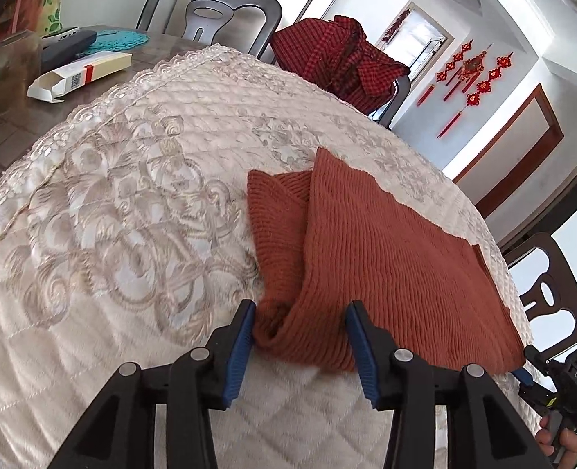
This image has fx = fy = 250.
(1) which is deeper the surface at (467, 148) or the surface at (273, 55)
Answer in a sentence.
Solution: The surface at (467, 148) is the farther one.
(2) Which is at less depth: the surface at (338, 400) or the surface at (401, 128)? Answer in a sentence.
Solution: The surface at (338, 400) is in front.
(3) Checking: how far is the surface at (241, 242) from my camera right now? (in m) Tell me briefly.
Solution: About 0.151 m from the camera.
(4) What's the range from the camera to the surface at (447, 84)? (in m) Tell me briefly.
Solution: About 2.219 m from the camera.
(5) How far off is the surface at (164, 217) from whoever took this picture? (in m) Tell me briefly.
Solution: Depth: 0.136 m.
